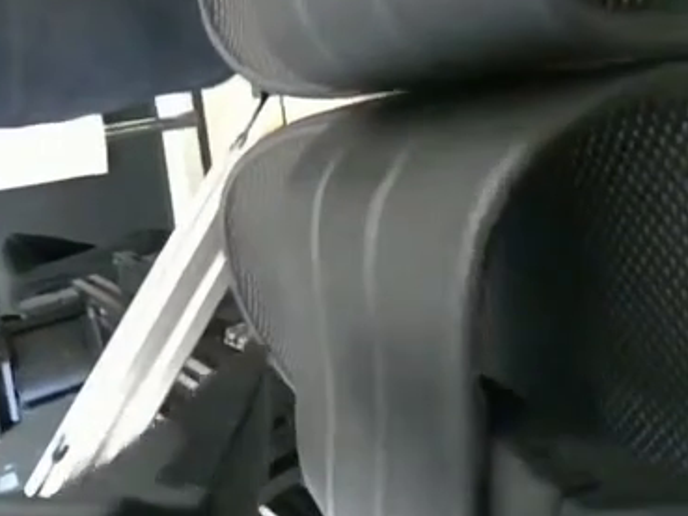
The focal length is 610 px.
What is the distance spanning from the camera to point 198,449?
64mm

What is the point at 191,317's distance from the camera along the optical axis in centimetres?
19.2

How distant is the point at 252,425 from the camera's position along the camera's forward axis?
7.9cm

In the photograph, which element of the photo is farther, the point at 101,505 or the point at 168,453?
the point at 168,453

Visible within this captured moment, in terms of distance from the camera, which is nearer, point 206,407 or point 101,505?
point 101,505

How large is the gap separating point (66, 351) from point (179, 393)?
0.214m

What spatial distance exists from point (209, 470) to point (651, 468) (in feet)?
0.151

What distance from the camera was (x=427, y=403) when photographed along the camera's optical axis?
86 mm

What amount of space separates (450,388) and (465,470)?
0.035 ft

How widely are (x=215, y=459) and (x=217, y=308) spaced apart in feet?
0.459

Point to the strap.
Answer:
(461, 2)

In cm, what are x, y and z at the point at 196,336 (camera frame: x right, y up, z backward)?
(-4.8, -2.6, -19.3)

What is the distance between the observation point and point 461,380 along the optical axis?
0.081 meters

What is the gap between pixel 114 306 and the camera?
35.5cm

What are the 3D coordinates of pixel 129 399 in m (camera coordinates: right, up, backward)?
(-0.067, -0.044, -0.181)

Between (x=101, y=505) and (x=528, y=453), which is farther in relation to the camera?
(x=528, y=453)

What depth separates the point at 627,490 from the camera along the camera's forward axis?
0.060 meters

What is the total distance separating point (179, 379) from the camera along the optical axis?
0.626ft
